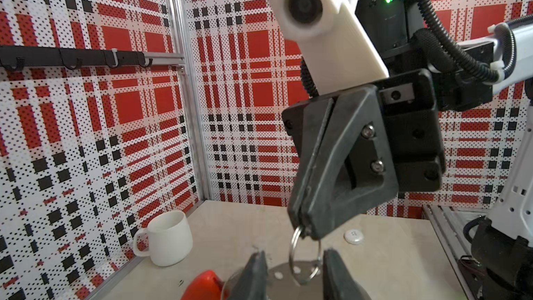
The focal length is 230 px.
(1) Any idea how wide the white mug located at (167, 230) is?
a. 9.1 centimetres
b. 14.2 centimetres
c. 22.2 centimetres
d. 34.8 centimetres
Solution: b
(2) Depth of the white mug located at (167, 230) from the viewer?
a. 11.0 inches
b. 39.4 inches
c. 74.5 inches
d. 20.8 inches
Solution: d
